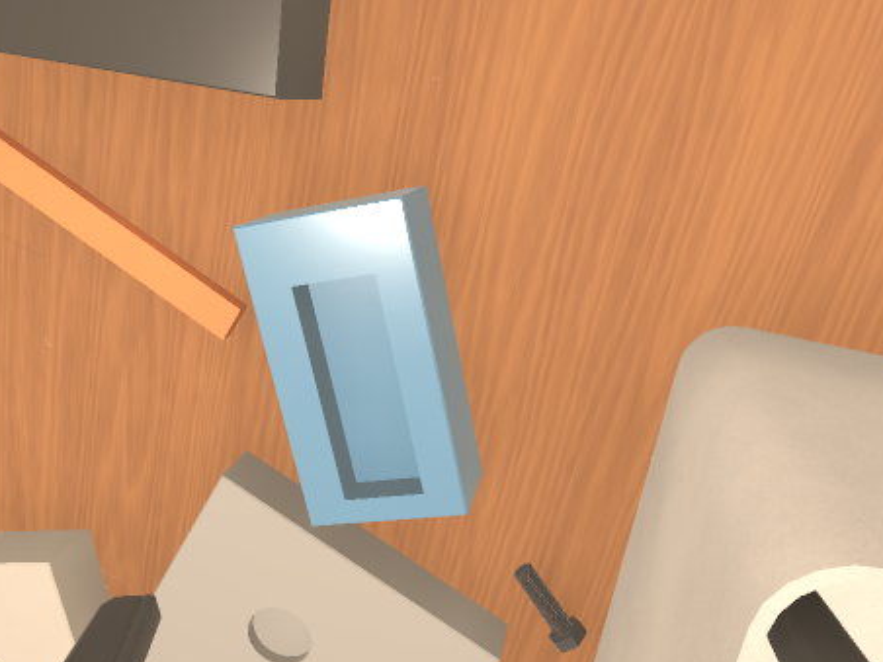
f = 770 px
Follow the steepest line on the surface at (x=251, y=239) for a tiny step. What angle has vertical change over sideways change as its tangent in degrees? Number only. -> 0
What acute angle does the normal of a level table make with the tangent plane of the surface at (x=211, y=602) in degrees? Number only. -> 90
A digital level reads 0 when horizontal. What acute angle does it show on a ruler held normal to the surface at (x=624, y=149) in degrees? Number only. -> 90
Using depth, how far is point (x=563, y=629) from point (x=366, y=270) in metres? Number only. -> 0.116
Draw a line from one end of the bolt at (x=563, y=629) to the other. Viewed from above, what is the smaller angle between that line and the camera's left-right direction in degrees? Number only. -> 55
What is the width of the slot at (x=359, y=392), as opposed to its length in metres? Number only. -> 0.021
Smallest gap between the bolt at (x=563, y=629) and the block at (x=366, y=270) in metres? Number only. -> 0.029
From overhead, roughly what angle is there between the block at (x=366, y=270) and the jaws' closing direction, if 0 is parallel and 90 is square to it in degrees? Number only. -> 81
